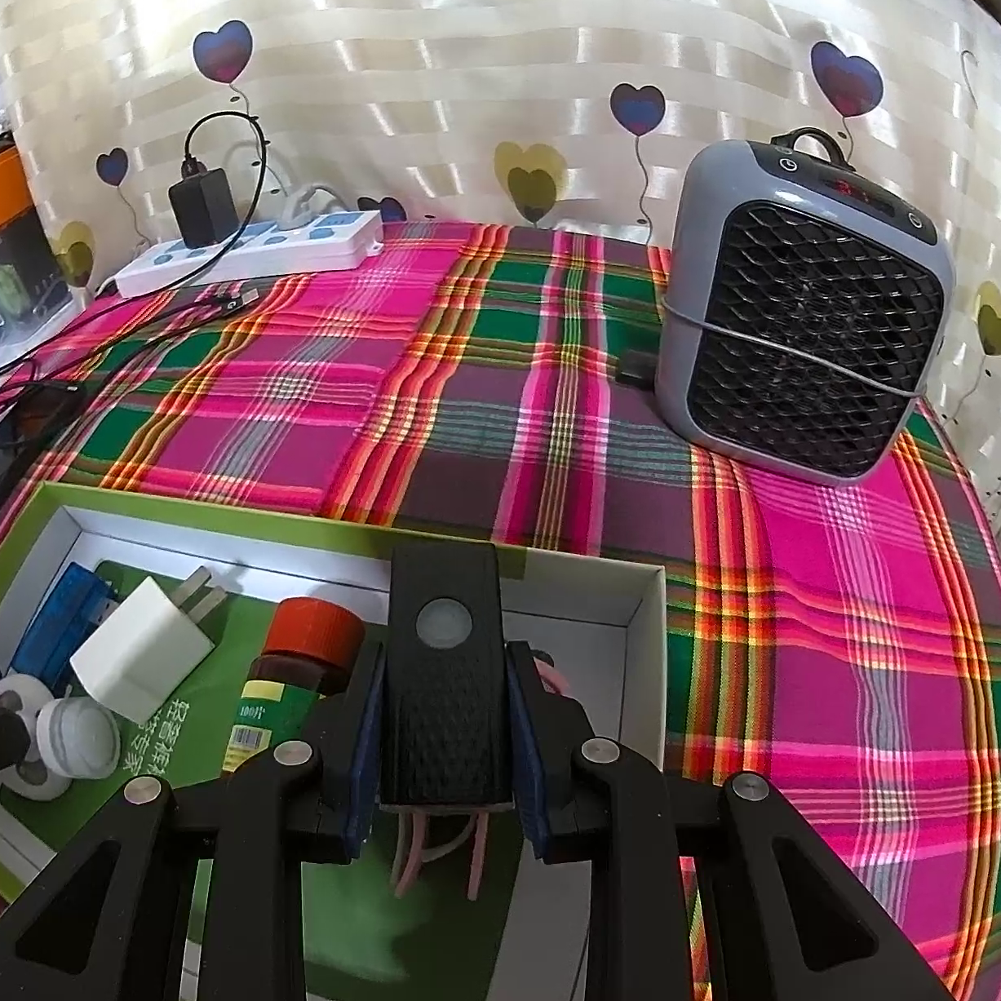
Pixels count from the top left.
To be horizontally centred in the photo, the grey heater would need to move left.
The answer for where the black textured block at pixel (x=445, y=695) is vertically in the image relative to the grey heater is down.
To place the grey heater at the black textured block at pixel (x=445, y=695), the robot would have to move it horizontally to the left in the image.
